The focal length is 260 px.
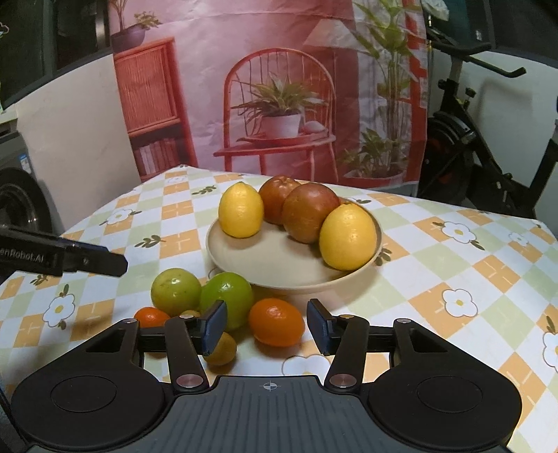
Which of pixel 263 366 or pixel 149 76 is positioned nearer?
pixel 263 366

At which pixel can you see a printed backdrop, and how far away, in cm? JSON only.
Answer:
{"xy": [279, 87], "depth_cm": 78.5}

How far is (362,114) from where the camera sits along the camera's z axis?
0.910 m

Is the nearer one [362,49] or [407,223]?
[407,223]

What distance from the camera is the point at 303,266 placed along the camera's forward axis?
27.1cm

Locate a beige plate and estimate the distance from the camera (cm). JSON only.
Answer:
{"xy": [279, 268], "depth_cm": 27.4}

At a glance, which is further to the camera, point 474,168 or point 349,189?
point 474,168

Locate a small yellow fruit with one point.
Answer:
[221, 348]

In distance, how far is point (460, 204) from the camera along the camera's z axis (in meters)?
1.055

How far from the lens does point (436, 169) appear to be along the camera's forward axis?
1.077m

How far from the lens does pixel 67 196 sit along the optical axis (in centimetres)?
102.8

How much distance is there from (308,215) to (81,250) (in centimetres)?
21.0

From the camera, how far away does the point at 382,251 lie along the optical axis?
0.283 meters

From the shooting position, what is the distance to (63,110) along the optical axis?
80.9cm

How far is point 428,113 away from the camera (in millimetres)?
1007

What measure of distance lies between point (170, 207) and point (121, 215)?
103 mm

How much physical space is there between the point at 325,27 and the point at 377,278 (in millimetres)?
928

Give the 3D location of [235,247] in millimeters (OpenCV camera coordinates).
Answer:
(-37, 4, 308)

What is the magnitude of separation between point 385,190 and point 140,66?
3.745 ft

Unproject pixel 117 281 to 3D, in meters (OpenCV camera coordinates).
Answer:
(-0.186, 0.046, 0.282)
